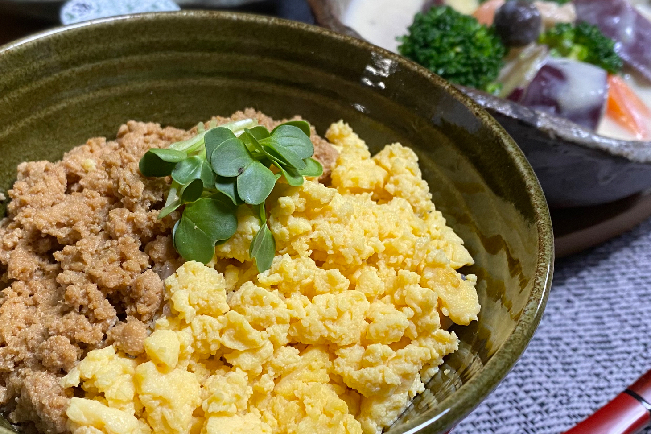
gripper aperture needed for the purple sweet potato piece located at (569, 91)? A rough figure will do.
Answer: 26 millimeters
Please give distance of the purple sweet potato piece located at (569, 91) from the scrambled egg located at (290, 329). A rough figure will do.
Answer: 149 millimeters
Say the depth of the scrambled egg. A rough figure will do.
Answer: 254 millimeters
How far is the purple sweet potato piece located at (569, 91) from me, looking through this camera? A rough figure will do.
Answer: 347 millimeters
